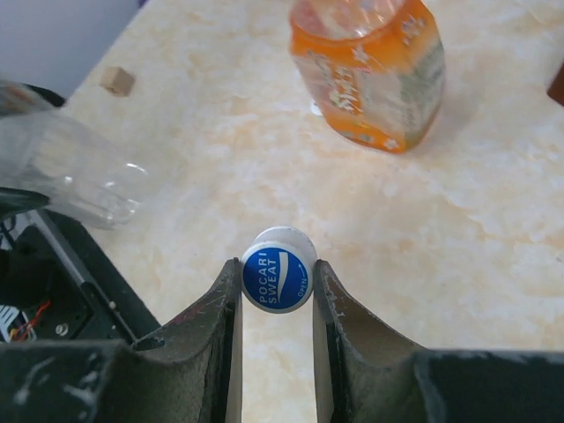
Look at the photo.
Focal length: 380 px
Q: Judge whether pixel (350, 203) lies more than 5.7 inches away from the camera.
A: Yes
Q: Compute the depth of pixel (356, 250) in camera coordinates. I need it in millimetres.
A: 339 millimetres
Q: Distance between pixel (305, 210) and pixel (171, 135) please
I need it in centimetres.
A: 22.7 centimetres
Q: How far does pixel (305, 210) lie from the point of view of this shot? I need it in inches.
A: 14.8 inches
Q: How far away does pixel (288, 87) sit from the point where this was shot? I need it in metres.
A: 0.441 metres
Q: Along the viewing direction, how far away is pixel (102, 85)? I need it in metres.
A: 0.559 metres
